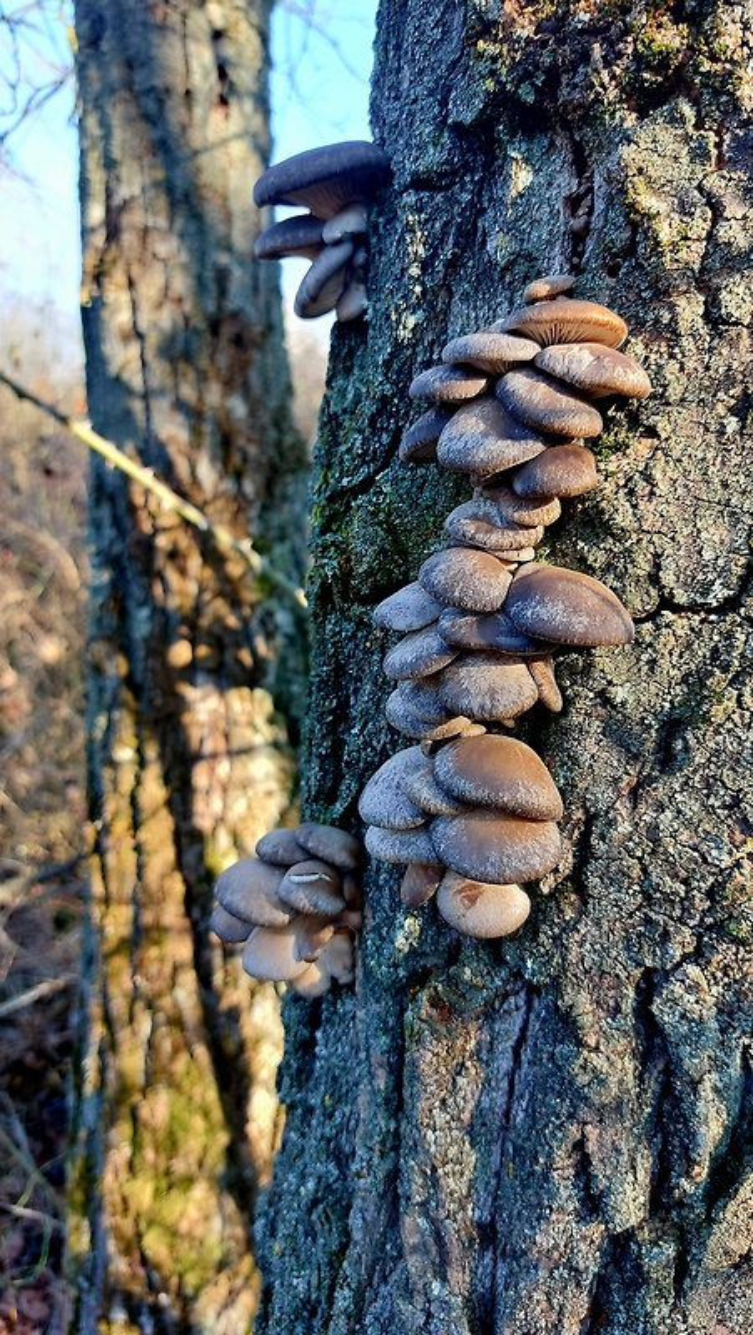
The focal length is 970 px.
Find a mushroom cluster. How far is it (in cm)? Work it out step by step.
Position in the image: (495, 606)
Opposite edges: (449, 921), (545, 281)
Apparent size = √((545 − 449)² + (921 − 281)²) = 647 px
True size ≈ 31.0 cm
Distance from the camera = focal length × true size ÷ apparent size = 970 × 31.0 ÷ 647 = 46.5 cm
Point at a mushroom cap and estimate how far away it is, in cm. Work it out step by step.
Position in the image: (326, 177)
Opposite edges: (254, 192), (388, 166)
Apparent size = √((388 − 254)² + (192 − 166)²) = 136 px
True size ≈ 8.5 cm
Distance from the camera = focal length × true size ÷ apparent size = 970 × 8.5 ÷ 136 = 60.6 cm
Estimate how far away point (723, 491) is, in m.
0.464
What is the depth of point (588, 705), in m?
0.486
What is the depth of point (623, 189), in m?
0.481
